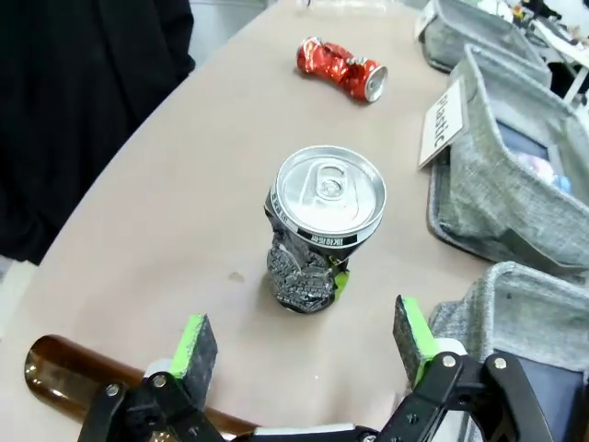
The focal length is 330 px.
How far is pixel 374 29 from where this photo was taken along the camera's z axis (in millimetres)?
575

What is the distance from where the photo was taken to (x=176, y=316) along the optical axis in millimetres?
245

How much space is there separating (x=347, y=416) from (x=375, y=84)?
0.379 metres

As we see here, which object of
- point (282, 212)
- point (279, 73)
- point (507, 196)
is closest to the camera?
point (282, 212)

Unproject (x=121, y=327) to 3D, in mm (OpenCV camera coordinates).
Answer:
(-139, 80, 235)

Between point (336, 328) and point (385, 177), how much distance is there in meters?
0.172

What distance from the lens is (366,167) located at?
6.56 inches

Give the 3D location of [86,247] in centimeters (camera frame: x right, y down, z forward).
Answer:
(-19.7, 1.9, 27.1)

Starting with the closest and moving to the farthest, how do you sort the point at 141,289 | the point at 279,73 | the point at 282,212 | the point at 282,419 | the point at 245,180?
the point at 282,212
the point at 282,419
the point at 141,289
the point at 245,180
the point at 279,73

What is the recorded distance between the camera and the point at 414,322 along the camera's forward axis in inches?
4.60

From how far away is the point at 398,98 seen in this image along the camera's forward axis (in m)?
0.431

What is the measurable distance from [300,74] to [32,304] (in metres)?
0.438

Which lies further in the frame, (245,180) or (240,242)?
(245,180)

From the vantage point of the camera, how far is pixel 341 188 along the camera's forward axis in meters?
0.160

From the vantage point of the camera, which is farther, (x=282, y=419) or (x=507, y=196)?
(x=507, y=196)

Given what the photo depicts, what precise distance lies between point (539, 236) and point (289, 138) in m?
0.275

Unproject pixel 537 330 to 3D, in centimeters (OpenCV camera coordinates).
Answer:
(22.2, 9.5, 24.0)

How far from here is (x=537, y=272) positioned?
0.201m

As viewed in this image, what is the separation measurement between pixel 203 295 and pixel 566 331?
33.9cm

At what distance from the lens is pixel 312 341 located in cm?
24.3

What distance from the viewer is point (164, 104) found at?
393 mm

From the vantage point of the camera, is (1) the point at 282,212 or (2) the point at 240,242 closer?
(1) the point at 282,212

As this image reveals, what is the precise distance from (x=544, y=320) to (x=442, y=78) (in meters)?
0.415
